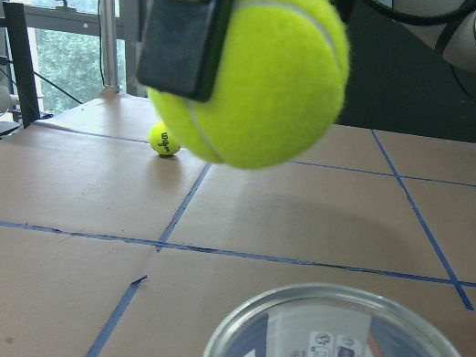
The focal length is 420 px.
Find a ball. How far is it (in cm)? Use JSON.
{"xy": [276, 99], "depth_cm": 12.4}
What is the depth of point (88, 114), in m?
1.050
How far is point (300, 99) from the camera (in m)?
0.125
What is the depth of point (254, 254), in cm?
57.3
